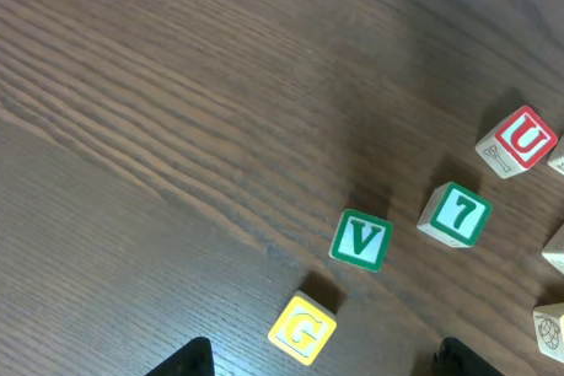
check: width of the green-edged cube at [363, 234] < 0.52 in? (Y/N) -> N.
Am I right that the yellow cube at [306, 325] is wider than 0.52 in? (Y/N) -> Y.
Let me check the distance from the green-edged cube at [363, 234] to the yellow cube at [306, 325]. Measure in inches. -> About 2.4 in.
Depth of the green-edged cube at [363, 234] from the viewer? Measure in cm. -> About 23.3 cm.
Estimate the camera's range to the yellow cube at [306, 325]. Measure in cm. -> About 22.9 cm.
